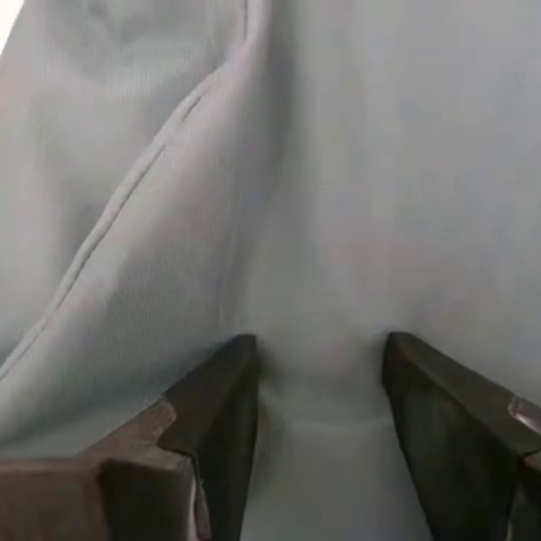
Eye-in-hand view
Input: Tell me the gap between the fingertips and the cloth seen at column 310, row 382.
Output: roughly 0.2 in
